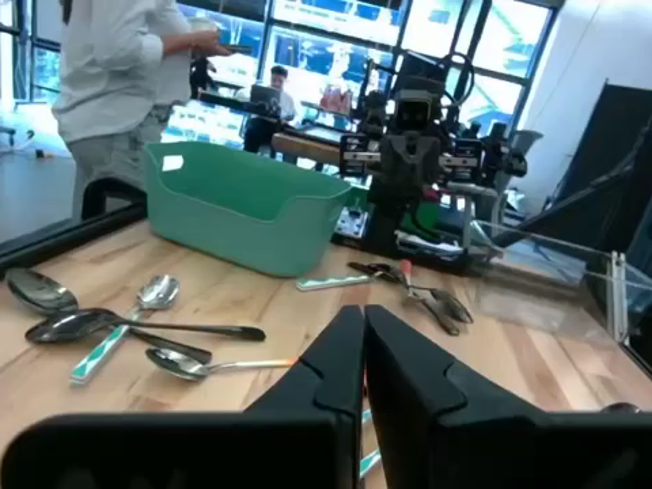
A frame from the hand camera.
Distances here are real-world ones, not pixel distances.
pixel 33,105 ↔ pixel 641,99 distance: 571 cm
viewer distance to pixel 425,372: 7 cm
closer one (pixel 200,355, pixel 33,105): Pixel 200,355
pixel 641,99 camera distance: 385 cm
pixel 192,272 camera range: 54 cm
